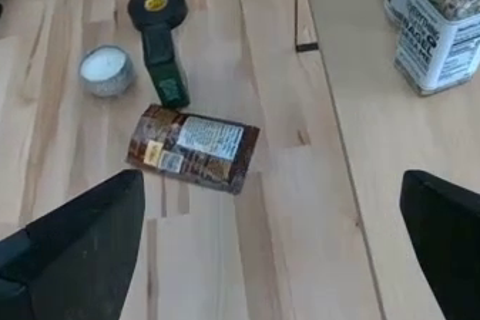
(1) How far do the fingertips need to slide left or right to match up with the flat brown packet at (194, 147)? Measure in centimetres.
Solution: About 5.1 centimetres left.
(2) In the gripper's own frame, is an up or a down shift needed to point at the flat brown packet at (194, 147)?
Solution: You'd move down.
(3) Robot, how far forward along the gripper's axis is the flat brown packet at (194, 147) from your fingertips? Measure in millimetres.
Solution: The flat brown packet at (194, 147): 339 millimetres.
